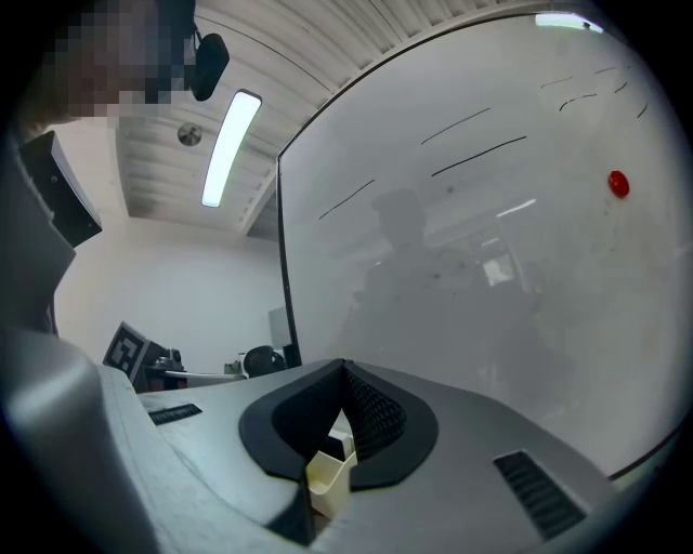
(1) Estimate how far the surface at [362, 170] lies from the surface at [247, 196] in the physical scene. Use inches. Format: JSON
Solution: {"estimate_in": 102.9}
(2) Q: distance between the surface at [218, 311] and the surface at [440, 338]? Use inches. Format: JSON
Solution: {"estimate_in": 107.5}
(3) From this vantage point, how far off is the surface at [313, 356]? Use inches. Format: JSON
Solution: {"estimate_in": 12.0}
(4) Estimate depth: the surface at [455, 340]. Use inches. Format: JSON
Solution: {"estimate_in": 6.4}
(5) Check which of the surface at [382, 295] and the surface at [362, 170] is farther from the camera. Format: JSON
Solution: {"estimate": "surface at [362, 170]"}
(6) Could you check which is nearer to the camera, the surface at [440, 338] or the surface at [247, 196]? Format: JSON
Solution: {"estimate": "surface at [440, 338]"}
(7) Checking: how far is the surface at [218, 311] from my camera right now? Use inches. Format: JSON
Solution: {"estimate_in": 79.1}
